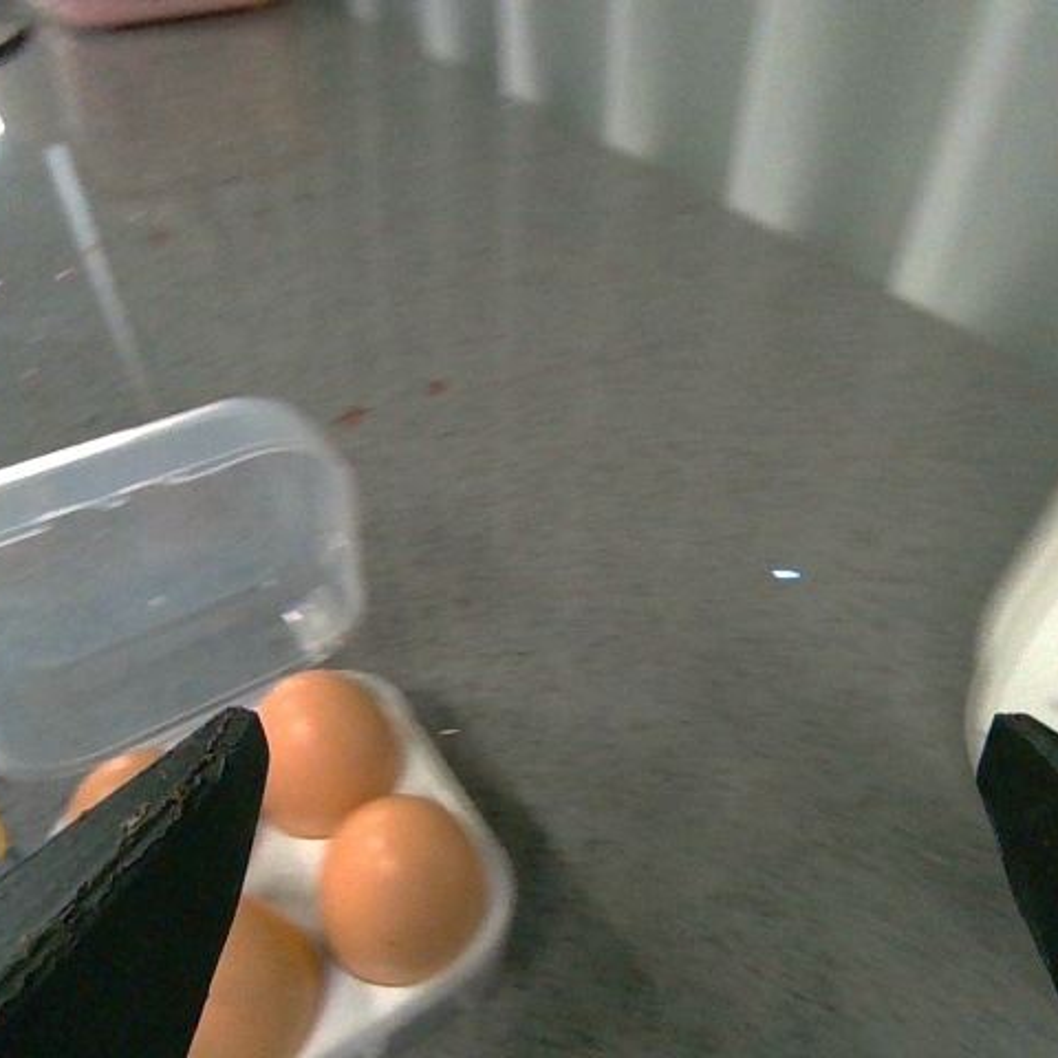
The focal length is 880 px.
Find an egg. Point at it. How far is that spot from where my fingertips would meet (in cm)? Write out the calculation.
Where the fingertips would meet: pixel (605, 737), depth ~ 10.0 cm
Egg: pixel (400, 871), depth ~ 19.8 cm
Forward = object depth - fingertip depth = 19.8 - 10.0 = 9.8 cm
Right of the fingertips ~ -3.9 cm
Down from the fingertips ~ 5.2 cm
Straight-line distance = sqrt(forward**2 + right**2 + down**2) = sqrt(9.8**2 + (-3.9)**2 + 5.2**2) = 11.8 cm
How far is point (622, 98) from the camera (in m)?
0.67
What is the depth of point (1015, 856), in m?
0.09
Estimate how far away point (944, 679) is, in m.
0.32
